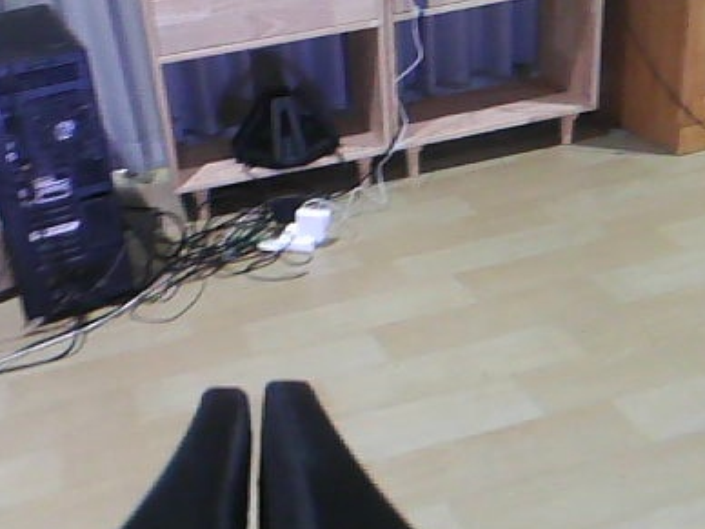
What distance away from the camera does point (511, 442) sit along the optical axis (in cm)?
152.9

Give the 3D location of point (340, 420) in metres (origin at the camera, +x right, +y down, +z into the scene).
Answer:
(-0.022, 0.275, 1.600)

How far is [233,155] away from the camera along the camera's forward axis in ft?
7.795

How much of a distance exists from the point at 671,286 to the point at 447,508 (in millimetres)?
782

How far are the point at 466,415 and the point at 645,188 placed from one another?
3.287ft

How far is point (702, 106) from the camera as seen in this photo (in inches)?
95.36

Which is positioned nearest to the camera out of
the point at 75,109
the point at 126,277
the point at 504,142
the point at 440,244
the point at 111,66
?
the point at 75,109

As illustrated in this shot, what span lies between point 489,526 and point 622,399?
0.386 meters

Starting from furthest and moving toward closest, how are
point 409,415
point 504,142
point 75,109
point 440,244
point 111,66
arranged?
1. point 504,142
2. point 111,66
3. point 440,244
4. point 75,109
5. point 409,415

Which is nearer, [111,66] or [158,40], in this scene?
[158,40]

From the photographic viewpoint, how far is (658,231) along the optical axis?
2125 millimetres

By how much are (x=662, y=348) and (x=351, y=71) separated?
1.189 metres

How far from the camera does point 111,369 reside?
177.8cm

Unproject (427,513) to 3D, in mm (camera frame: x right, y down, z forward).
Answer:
(111, 375, 1400)

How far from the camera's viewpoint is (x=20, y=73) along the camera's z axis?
1.688 m

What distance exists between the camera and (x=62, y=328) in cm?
192.1

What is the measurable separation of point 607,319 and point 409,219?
23.60 inches

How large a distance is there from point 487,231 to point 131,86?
1.071 m

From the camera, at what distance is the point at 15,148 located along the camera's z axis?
5.742 ft

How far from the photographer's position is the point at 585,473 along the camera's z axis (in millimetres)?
1459

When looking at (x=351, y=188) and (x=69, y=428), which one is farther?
(x=351, y=188)

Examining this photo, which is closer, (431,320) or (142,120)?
(431,320)

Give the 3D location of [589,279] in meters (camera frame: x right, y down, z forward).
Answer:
(0.492, 0.029, 1.959)
